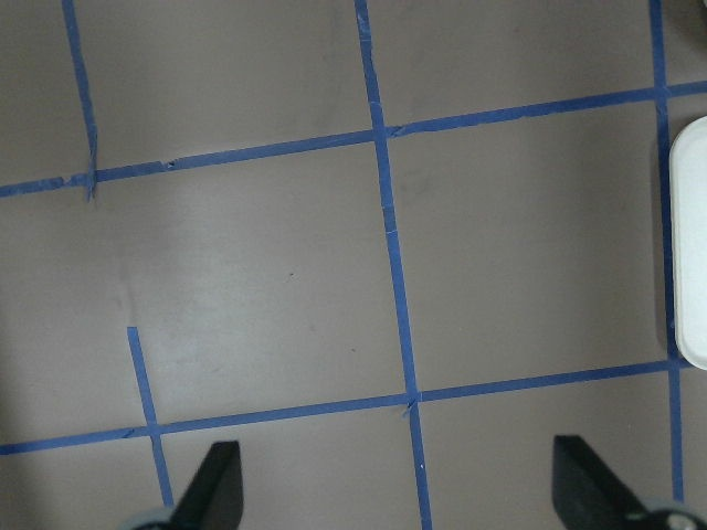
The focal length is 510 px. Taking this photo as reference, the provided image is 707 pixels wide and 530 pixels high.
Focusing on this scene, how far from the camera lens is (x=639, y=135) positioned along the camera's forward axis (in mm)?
436

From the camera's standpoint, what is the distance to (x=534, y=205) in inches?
17.58

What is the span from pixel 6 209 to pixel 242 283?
0.719 feet

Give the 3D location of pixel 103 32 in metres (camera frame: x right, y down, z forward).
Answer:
(-0.212, -0.196, 0.430)

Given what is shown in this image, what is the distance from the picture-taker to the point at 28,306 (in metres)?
0.468

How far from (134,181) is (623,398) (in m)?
0.482

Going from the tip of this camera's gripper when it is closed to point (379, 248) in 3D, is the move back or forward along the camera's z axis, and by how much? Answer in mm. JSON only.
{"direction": "forward", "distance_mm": 295}

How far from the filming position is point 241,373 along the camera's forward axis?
47.5 centimetres

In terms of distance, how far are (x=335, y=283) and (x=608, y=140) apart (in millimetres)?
264

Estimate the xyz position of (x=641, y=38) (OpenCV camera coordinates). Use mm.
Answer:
(236, -188, 423)

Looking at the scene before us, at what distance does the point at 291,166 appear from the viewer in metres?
0.445

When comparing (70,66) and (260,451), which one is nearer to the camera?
(70,66)

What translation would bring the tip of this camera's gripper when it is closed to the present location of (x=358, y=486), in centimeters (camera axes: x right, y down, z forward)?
(-0.9, 15.4, 33.0)

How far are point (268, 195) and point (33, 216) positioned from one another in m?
0.211

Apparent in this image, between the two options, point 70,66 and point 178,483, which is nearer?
point 70,66

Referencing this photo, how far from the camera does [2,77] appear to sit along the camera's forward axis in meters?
0.437

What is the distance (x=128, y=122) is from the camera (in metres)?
0.441

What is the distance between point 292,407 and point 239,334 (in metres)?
0.085

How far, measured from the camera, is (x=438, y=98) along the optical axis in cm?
43.4

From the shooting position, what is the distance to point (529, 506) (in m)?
0.491

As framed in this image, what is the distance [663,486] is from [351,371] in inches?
12.47

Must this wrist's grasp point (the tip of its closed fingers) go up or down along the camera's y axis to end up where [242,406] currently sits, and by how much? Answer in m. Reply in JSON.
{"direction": "down", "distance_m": 0.075}

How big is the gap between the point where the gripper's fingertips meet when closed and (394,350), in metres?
0.311

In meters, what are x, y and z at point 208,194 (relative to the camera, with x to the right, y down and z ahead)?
(-0.129, -0.061, 0.450)

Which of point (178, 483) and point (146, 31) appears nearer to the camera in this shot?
point (146, 31)
